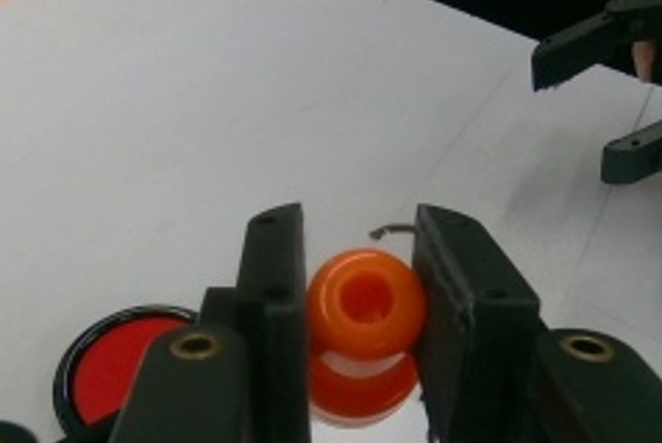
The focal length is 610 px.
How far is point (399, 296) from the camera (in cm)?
10.4
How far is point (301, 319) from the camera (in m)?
0.084
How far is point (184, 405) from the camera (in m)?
0.067
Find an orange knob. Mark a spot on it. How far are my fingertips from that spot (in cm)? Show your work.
Where the fingertips would meet: at (343, 288), depth ≈ 10.8 cm
Orange knob: at (362, 307), depth ≈ 10.7 cm
Ahead = object depth - fingertip depth = 10.7 - 10.8 = -0.1 cm
Right of the fingertips ≈ 0.3 cm
Down from the fingertips ≈ 0.3 cm
Distance = √(ahead² + right² + down²) = √((-0.1)² + 0.3² + 0.3²) = 0.4 cm
